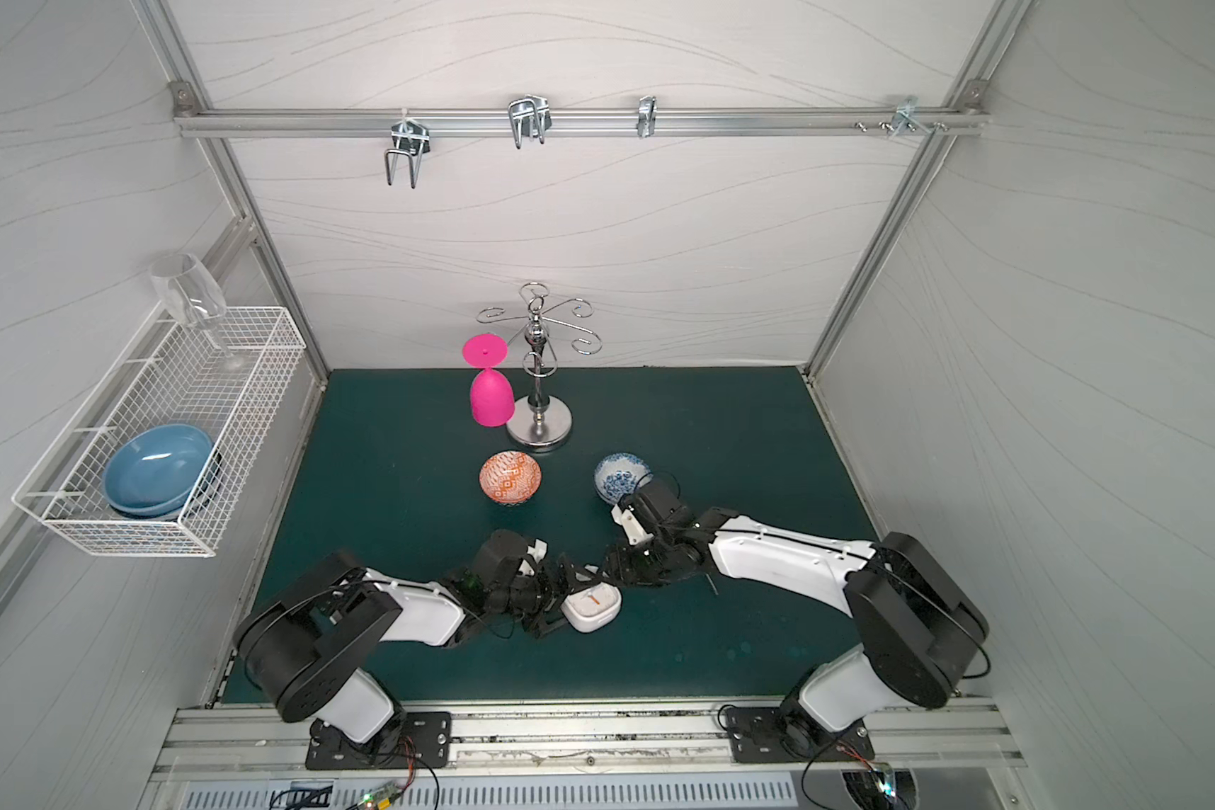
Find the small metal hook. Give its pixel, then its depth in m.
(647, 120), 0.794 m
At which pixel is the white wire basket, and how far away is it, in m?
(158, 461), 0.631 m
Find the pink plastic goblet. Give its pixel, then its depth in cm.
(494, 399), 92.5 cm
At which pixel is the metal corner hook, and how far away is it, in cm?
(905, 117), 77.7 cm
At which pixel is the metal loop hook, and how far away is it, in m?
(530, 117), 0.777 m
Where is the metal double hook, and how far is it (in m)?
(411, 137), 0.795 m
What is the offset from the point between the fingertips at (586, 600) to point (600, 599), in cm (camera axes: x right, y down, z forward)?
2.2, 0.0, 0.6
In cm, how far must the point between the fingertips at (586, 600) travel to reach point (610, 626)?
5.9
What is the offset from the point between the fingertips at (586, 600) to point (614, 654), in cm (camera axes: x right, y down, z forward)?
4.3, 8.2, -1.2
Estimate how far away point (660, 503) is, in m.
0.71
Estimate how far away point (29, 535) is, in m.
0.53
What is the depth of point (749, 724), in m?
0.76
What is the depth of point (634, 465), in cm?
101.5
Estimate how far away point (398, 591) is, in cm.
53.5
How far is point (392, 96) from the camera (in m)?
0.81
